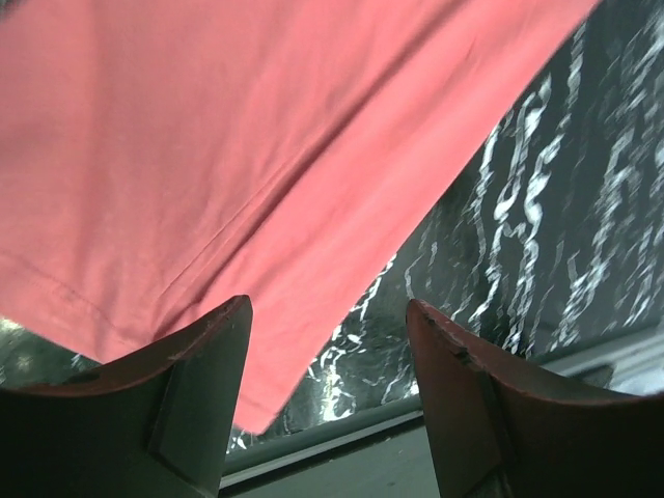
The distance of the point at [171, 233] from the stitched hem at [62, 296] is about 65 mm.
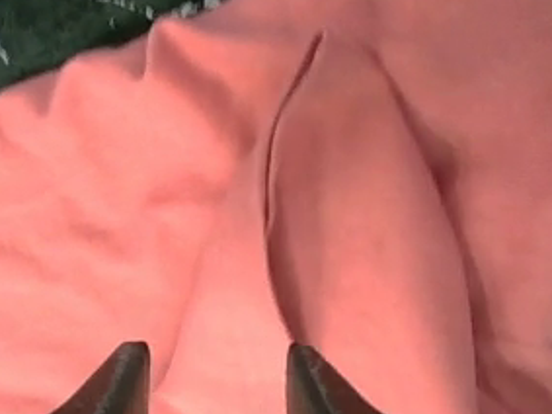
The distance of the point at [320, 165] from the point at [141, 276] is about 85 mm.
